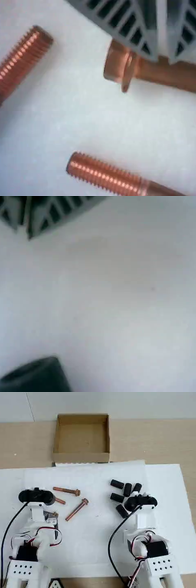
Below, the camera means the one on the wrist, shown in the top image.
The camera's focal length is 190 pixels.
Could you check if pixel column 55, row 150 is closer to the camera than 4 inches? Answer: No.
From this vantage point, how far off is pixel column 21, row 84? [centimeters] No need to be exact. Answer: 15 centimeters.
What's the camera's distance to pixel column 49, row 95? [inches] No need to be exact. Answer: 6 inches.
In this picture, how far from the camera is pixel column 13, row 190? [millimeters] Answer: 140 millimeters.
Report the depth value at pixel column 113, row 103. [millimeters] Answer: 149 millimeters.
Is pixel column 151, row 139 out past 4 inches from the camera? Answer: Yes.
